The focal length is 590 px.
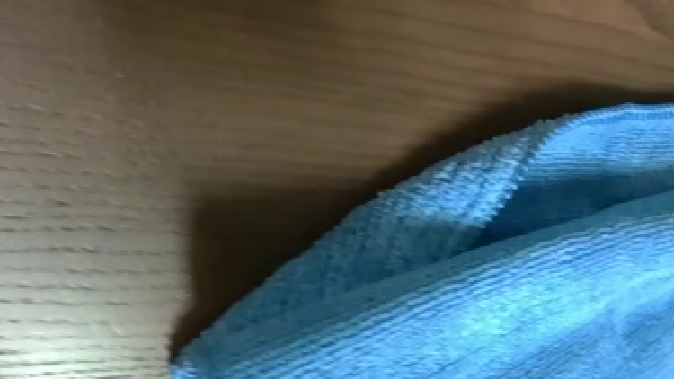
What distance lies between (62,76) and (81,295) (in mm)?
54

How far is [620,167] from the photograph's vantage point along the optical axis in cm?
19.4

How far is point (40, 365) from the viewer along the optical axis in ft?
0.50

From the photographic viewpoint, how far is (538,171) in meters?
0.17

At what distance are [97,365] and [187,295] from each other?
0.03 m

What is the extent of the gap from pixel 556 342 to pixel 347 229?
0.249 feet

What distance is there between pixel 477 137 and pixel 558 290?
5.3 centimetres

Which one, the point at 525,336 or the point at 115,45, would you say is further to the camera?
the point at 525,336

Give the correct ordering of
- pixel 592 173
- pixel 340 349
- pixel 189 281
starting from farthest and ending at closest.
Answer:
pixel 592 173, pixel 189 281, pixel 340 349

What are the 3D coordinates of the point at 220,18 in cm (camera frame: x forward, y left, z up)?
(14.5, 2.7, 4.0)

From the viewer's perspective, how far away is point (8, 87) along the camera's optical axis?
0.436ft

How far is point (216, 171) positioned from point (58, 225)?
1.53 inches

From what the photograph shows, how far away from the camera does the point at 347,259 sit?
6.34 inches

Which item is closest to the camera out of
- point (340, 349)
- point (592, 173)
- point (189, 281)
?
point (340, 349)

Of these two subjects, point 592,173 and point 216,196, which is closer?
point 216,196

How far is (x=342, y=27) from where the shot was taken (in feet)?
0.51

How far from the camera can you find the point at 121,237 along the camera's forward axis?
150 millimetres

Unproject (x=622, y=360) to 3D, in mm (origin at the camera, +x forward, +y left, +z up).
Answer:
(195, -102, -61)

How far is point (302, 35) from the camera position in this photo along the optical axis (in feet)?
0.50

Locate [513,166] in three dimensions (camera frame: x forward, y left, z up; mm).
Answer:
(168, -52, 7)

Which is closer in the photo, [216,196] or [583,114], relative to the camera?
[216,196]

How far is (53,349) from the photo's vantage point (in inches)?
5.96

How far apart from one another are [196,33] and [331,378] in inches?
3.47
